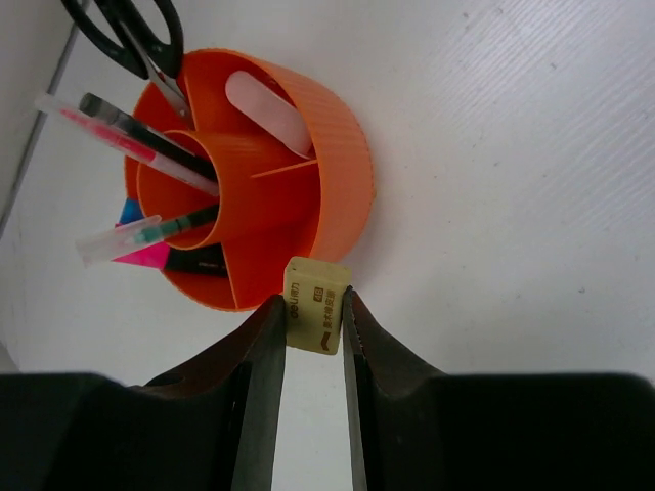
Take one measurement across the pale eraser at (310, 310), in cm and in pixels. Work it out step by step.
Physical span ≈ 3.2 cm
Opposite edges: (304, 349), (320, 261)
Span in pixels = sqrt((320 - 304)^2 + (349 - 261)^2) = 89 px
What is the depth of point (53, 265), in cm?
49.4
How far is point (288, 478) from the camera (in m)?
0.383
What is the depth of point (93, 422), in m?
0.035
